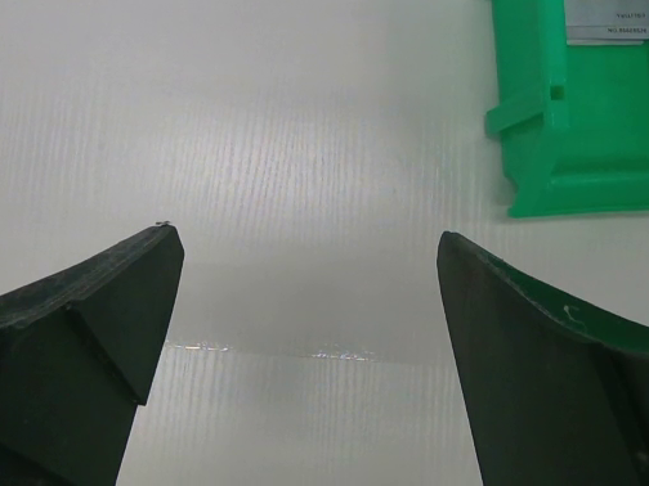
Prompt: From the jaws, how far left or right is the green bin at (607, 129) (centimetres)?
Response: About 17.6 cm right, I think.

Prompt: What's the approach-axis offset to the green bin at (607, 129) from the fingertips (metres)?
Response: The green bin at (607, 129): 0.138 m.

